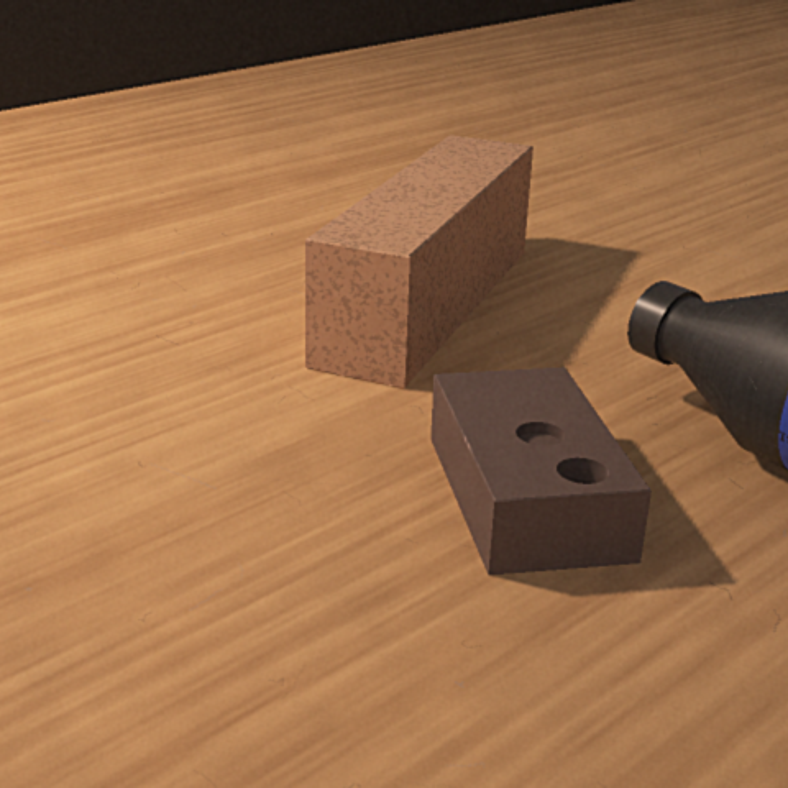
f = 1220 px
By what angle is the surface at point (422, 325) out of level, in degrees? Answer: 90
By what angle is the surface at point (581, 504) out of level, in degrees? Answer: 89
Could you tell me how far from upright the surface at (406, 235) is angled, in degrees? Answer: 90
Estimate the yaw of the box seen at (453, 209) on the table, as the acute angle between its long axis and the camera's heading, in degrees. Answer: 21
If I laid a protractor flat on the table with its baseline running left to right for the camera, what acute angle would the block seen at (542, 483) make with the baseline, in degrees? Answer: 80
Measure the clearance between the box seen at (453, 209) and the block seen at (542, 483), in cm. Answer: 4
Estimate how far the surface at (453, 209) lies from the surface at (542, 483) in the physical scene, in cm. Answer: 17
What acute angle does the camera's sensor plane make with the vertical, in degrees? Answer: 27
